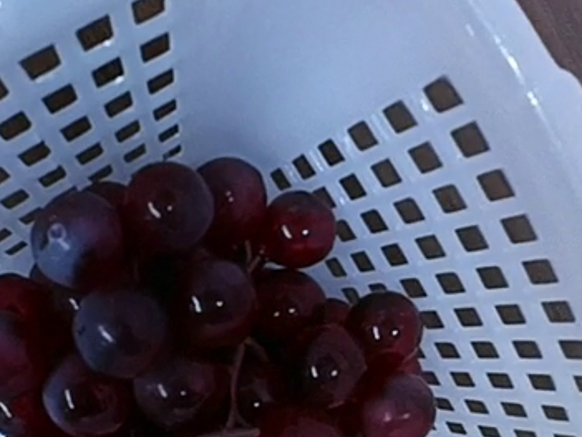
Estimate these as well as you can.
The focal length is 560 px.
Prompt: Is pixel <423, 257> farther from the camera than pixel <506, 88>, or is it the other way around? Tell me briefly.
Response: It would be pixel <423, 257>.

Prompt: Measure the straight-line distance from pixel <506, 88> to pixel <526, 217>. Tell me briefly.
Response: Approximately 2.7 cm.

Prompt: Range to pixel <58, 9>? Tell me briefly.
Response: Its depth is about 7.4 cm.

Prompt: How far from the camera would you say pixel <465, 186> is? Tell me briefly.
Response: Depth: 11.3 cm.

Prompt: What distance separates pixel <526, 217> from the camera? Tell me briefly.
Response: Around 10.5 cm.

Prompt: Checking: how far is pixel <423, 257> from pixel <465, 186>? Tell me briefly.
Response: About 2.7 cm, straight-line.

